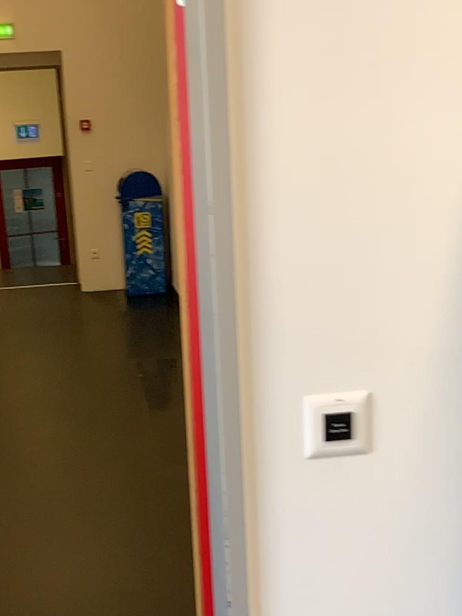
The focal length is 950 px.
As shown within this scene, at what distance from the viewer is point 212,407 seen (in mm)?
1450

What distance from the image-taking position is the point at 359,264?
1.27m

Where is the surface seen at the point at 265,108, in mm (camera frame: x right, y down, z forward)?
(42, -248, 1216)

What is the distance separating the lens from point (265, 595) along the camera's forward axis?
1.35m

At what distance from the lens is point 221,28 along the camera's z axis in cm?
117

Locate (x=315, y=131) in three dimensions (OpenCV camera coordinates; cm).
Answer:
(10, -22, 123)

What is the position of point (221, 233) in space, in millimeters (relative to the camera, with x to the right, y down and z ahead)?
(-13, -95, 1237)

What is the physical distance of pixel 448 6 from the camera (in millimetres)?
1225

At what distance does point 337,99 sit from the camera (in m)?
1.23

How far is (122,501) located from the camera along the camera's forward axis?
395cm

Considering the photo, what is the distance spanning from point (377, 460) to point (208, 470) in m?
0.29

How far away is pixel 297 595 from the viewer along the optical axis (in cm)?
136

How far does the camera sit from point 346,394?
1304mm
